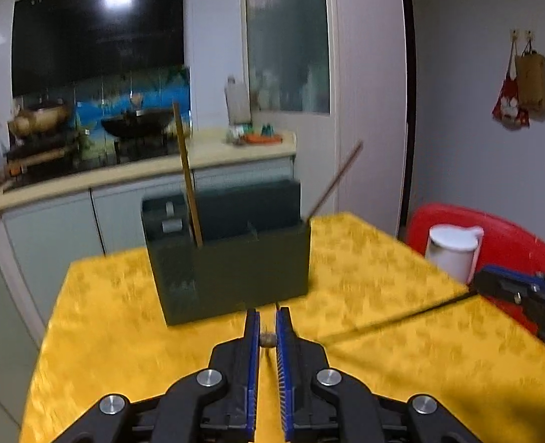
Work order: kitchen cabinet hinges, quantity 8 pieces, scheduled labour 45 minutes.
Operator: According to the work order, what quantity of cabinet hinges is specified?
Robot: The work order specifies 8 pieces.
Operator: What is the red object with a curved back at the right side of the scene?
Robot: It appears to be a red chair.
Operator: How far is the spot at (295, 68) away from the spot at (254, 30)? Give it in inches. Number only.
Robot: 19.1
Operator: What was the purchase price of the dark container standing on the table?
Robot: Cannot be determined from the photo.
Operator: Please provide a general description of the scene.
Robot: A dark container with thin sticks standing in it rests on a yellow surface, with a white lidded vessel and a red chair to the right. Behind it is a kitchen counter with pale cabinets and cookware. Black gripper parts are visible at the bottom and right edges of the photo.
